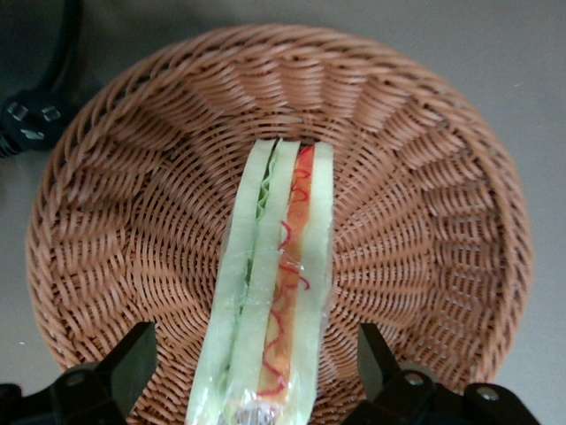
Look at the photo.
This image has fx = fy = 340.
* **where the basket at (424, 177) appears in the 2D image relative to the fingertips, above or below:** above
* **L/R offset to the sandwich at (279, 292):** 9 mm to the right
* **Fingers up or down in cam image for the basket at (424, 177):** up
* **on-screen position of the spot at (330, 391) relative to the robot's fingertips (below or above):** below
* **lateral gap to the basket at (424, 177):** 102 mm to the right
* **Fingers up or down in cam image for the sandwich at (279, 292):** up
